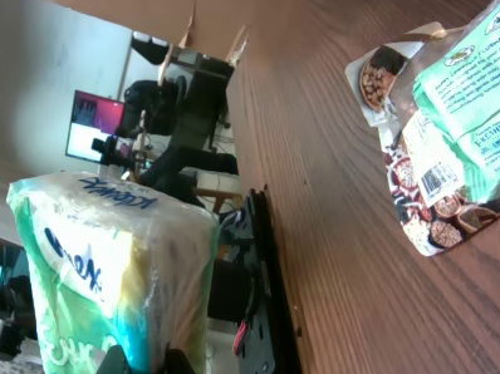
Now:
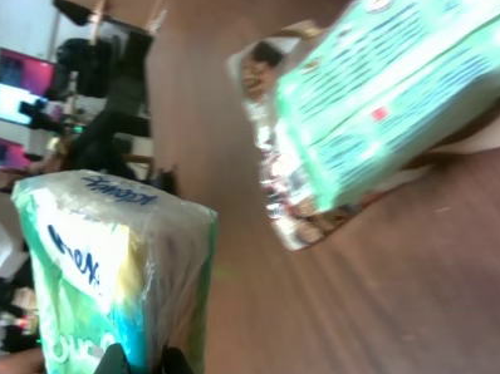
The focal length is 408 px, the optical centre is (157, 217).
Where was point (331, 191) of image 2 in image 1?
[491, 180]
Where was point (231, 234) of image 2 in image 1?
[341, 247]
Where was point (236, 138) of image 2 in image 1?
[340, 152]
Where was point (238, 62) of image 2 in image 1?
[357, 68]
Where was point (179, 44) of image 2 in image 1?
[263, 71]
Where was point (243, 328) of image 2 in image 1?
[363, 342]
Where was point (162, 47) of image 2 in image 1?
[244, 75]
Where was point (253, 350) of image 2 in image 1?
[378, 365]
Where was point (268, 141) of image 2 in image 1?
[390, 145]
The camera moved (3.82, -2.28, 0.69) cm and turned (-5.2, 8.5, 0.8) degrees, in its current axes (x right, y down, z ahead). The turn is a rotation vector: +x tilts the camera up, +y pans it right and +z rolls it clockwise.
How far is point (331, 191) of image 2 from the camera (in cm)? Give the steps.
Match in image 1: (491, 180)
Lens distortion: small
Corrected for the turn = (491, 180) rotated by (5.2, -8.5, -0.8) degrees = (403, 144)
Shift in x = 403 − 331 = 72 px
Pixels from centre = 403 − 157 = 246 px
Depth = (focal length × move right − pixels from centre × move ahead) / shift = (408 × 3.82 − 246 × 0.69) / 72 = (1558.56 − 169.74) / 72 = 1388.82 / 72 = 19.3 cm
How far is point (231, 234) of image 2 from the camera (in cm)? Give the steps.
Match in image 1: (341, 247)
Lens distortion: small
Corrected for the turn = (341, 247) rotated by (5.2, -8.5, -0.8) degrees = (272, 207)
Shift in x = 272 − 231 = 41 px
Pixels from centre = 272 − 157 = 115 px
Depth = (focal length × move right − pixels from centre × move ahead) / shift = (408 × 3.82 − 115 × 0.69) / 41 = (1558.56 − 79.35) / 41 = 1479.21 / 41 = 36.1 cm
